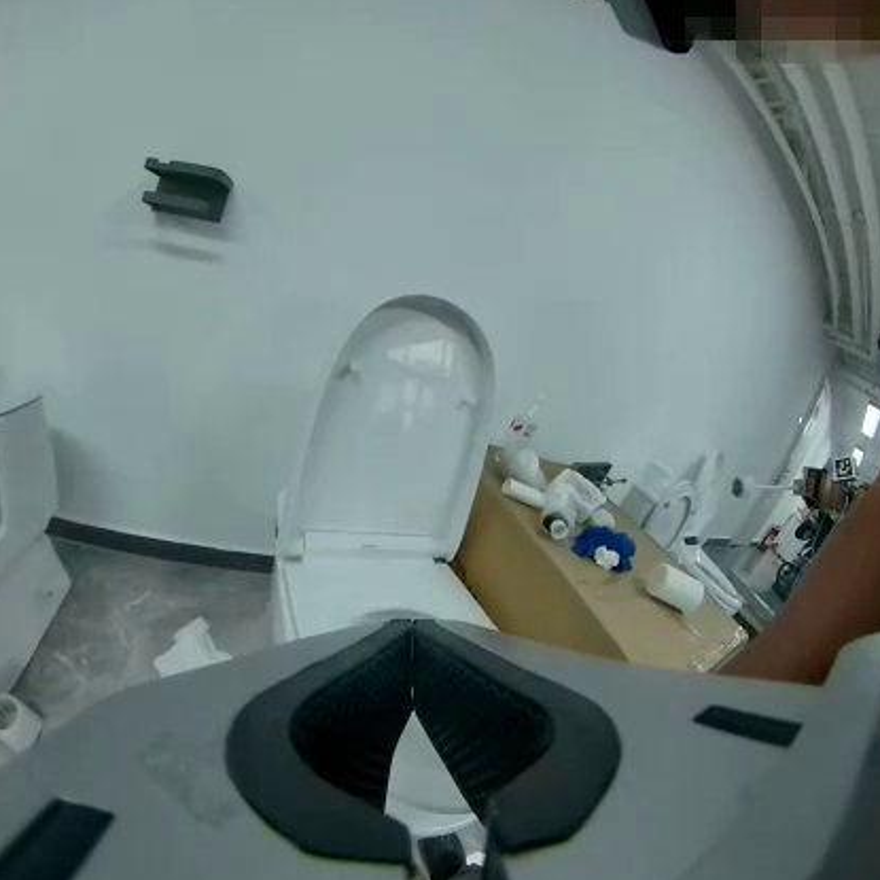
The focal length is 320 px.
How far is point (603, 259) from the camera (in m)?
0.750
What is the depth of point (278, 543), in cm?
58.4
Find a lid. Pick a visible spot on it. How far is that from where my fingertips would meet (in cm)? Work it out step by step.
Where the fingertips would meet: pixel (425, 611), depth: about 11.0 cm
Lid: pixel (386, 476), depth: about 63.7 cm
Ahead = object depth - fingertip depth = 63.7 - 11.0 = 52.7 cm
Right of the fingertips: about -4.1 cm
Down from the fingertips: about -2.9 cm
Distance = sqrt(ahead^2 + right^2 + down^2) = sqrt(52.7^2 + (-4.1)^2 + (-2.9)^2) = 52.9 cm
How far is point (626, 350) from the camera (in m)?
0.913
